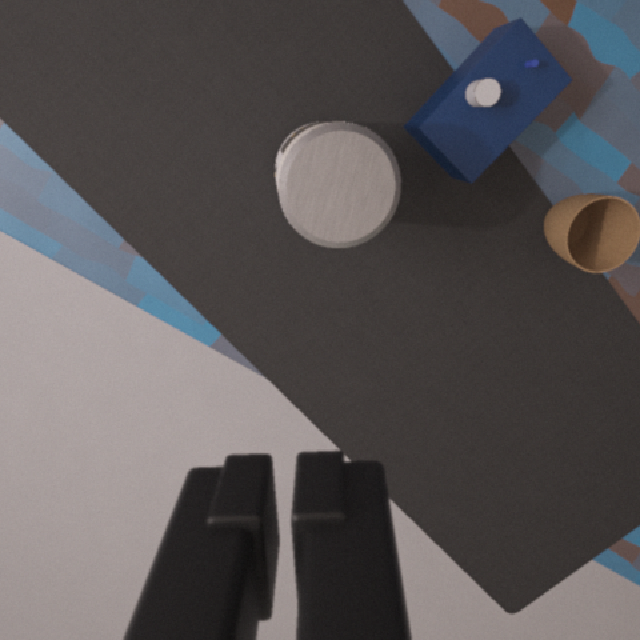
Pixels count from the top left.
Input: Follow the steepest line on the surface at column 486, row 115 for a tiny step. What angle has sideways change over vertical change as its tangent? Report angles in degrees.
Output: 90°
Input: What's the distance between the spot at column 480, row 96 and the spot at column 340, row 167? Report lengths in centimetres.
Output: 11.5cm
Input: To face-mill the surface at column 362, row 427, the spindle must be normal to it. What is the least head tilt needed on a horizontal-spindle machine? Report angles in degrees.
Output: 90°
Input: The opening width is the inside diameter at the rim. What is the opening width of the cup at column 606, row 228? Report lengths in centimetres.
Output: 5.0cm
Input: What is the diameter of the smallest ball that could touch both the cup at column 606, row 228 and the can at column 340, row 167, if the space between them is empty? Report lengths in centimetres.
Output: 13.1cm
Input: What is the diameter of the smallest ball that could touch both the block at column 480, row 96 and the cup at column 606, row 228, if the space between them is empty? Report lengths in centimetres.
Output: 6.3cm
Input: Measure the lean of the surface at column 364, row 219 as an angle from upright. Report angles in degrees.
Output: 90°
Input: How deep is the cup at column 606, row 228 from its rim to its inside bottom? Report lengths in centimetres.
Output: 5.2cm
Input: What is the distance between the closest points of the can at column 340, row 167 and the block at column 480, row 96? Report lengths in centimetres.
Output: 3.2cm
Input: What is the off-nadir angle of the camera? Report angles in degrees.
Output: 19°
